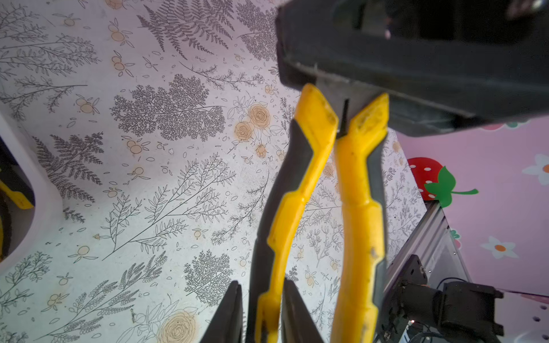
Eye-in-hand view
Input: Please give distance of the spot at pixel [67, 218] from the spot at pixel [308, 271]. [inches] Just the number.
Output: 11.5
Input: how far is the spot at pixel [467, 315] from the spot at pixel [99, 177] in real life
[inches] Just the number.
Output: 21.5
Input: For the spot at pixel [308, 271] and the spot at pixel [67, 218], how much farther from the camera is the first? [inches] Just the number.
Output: 4.6
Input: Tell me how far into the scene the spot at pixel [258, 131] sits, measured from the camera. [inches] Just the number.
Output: 11.3
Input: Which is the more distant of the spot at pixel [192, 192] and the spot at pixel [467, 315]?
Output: spot at pixel [467, 315]
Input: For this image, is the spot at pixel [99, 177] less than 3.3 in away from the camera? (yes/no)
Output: No
